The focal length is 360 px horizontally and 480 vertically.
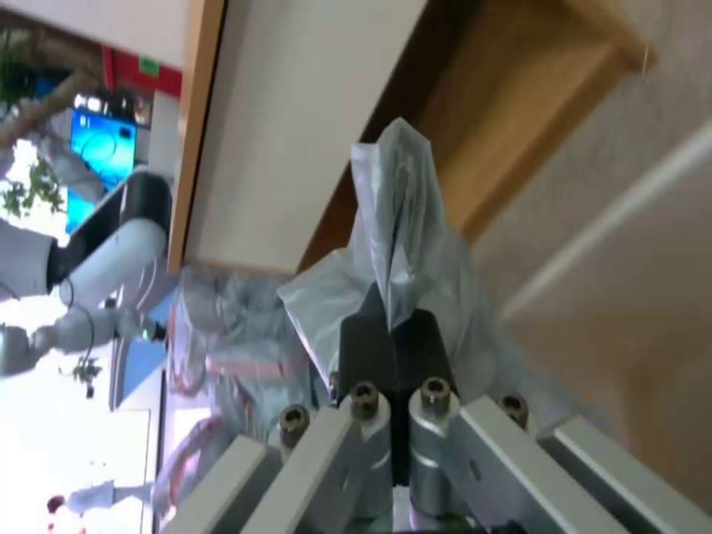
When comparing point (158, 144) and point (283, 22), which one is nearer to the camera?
point (283, 22)

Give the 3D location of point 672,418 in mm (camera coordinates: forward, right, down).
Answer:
(365, 325, 116)

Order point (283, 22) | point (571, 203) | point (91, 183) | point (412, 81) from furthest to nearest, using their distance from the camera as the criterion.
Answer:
point (91, 183)
point (412, 81)
point (571, 203)
point (283, 22)

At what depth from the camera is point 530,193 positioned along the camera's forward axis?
51.0 cm

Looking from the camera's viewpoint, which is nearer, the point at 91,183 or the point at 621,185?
the point at 621,185

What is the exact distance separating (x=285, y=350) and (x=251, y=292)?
13.20 inches

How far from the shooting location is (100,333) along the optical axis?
4.416 ft

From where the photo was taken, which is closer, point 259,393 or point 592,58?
point 592,58

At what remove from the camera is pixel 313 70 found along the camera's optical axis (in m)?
0.333

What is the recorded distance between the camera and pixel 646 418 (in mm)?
385

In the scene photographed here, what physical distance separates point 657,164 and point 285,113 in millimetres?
397

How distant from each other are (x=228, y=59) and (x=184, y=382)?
3.193 ft

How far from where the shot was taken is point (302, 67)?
328mm

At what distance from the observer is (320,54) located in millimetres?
324

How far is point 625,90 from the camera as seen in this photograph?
0.412 meters

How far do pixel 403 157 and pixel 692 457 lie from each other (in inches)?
16.78

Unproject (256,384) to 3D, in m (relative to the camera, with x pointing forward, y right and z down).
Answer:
(0.876, -0.244, 0.213)

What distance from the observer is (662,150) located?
380mm

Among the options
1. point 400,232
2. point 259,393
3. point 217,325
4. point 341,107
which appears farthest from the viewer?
point 217,325

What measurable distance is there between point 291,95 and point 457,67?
0.326m

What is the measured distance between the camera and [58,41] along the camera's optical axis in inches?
35.23

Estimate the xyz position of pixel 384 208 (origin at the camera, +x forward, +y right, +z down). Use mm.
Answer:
(124, 10, -15)

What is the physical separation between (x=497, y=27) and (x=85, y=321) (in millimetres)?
1490
